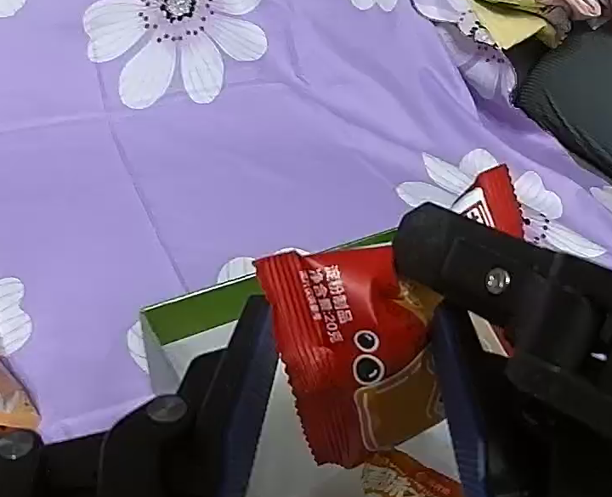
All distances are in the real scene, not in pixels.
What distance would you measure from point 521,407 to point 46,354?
0.322 metres

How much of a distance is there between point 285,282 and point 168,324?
17.9 centimetres

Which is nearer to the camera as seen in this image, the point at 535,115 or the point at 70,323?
the point at 70,323

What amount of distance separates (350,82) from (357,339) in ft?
1.874

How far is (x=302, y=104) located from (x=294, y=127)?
4.8 centimetres

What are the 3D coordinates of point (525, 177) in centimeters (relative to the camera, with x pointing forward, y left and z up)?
(60.9, -27.5, 8.6)

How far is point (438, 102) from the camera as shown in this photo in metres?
0.674

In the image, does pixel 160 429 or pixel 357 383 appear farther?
pixel 357 383

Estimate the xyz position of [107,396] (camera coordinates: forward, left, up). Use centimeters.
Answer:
(30.3, 12.5, -9.5)

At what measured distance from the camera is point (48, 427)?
0.275 meters

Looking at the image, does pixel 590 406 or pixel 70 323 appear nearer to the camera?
pixel 590 406

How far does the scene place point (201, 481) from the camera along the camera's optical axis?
0.229 ft

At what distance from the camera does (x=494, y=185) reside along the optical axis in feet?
0.445

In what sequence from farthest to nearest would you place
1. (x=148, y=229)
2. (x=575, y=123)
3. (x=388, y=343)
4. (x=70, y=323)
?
(x=575, y=123) → (x=148, y=229) → (x=70, y=323) → (x=388, y=343)

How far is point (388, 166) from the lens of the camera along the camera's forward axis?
0.574m

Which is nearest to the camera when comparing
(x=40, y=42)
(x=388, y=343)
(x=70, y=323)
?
(x=388, y=343)

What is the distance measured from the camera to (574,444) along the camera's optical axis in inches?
2.51

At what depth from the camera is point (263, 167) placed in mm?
527

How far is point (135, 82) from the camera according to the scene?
549 millimetres

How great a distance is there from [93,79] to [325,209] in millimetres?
299

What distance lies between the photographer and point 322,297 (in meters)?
0.126

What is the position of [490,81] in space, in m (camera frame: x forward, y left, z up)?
(0.683, -0.262, 0.235)

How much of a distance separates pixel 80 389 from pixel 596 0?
83.7cm
